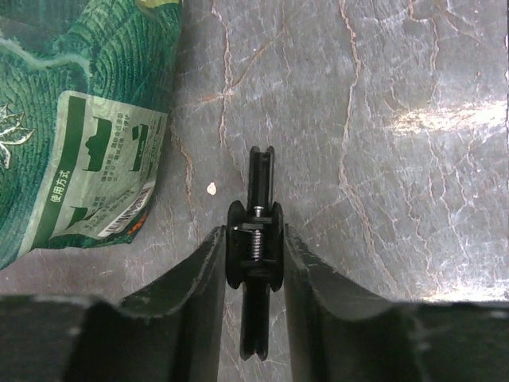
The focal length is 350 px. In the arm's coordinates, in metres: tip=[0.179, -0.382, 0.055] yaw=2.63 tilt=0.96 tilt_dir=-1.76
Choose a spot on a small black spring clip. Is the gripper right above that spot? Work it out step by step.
Small black spring clip: at (260, 180)
Spot straight below the gripper: (255, 234)
Gap right in the picture ≈ -0.001 m
Gap up in the picture ≈ 0.024 m
Picture right, in the arm's axes = (cos(yaw), sin(yaw)) = (cos(2.63), sin(2.63)) = (-0.872, 0.490)
Picture up, in the arm's axes = (-sin(yaw), cos(yaw)) = (-0.490, -0.872)
Move = gap right · picture right + gap up · picture up = -0.001 · (-0.872, 0.490) + 0.024 · (-0.490, -0.872) = (-0.011, -0.021) m
New position = tip + move = (0.179, -0.382) + (-0.011, -0.021) = (0.168, -0.403) m
Length of the move = √((-0.011)² + (-0.021)²) = 0.024 m
Lined up (within 0.02 m)? 0.024 ≥ 0.02, so no
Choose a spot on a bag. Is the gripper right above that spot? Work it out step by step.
Bag: at (13, 135)
Spot straight below the gripper: (255, 234)
Gap right in the picture ≈ -0.070 m
Gap up in the picture ≈ 0.039 m
Picture right, in the arm's axes = (cos(yaw), sin(yaw)) = (cos(2.63), sin(2.63)) = (-0.872, 0.490)
Picture up, in the arm's axes = (-sin(yaw), cos(yaw)) = (-0.490, -0.872)
Move = gap right · picture right + gap up · picture up = -0.070 · (-0.872, 0.490) + 0.039 · (-0.490, -0.872) = (0.042, -0.068) m
New position = tip + move = (0.179, -0.382) + (0.042, -0.068) = (0.221, -0.450) m
Length of the move = √(0.042² + (-0.068)²) = 0.080 m
Lined up (within 0.02 m)? 0.080 ≥ 0.02, so no
